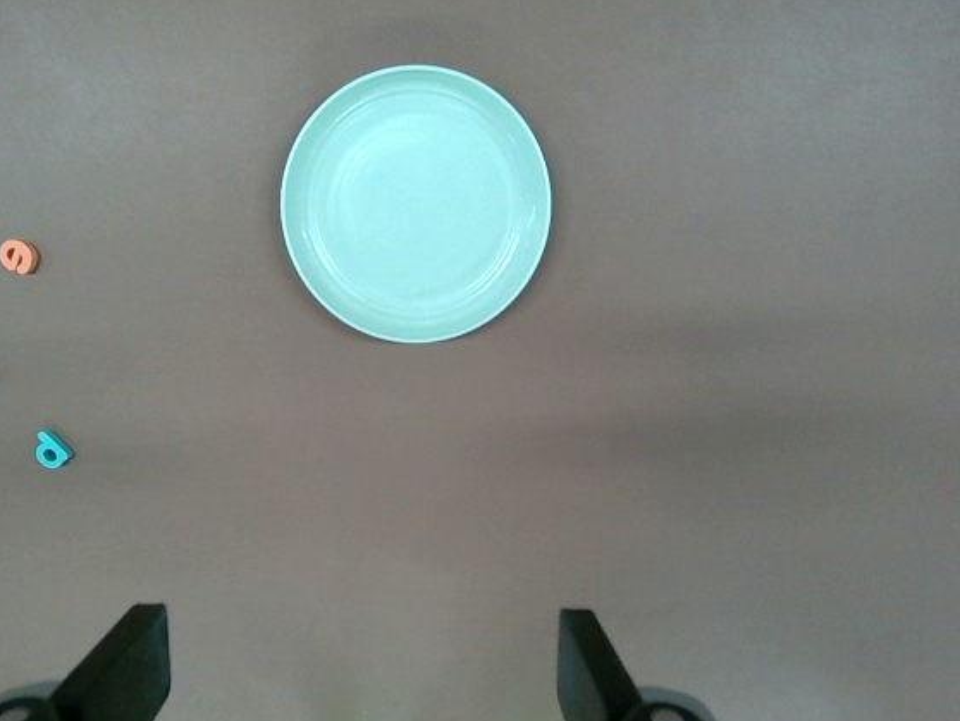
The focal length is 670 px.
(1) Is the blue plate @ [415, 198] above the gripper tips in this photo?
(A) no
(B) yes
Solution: (B)
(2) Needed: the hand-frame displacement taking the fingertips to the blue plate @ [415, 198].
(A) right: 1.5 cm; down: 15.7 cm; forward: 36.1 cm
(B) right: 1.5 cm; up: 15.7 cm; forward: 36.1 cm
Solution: (B)
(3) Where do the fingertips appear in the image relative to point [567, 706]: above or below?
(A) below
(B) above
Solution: (B)
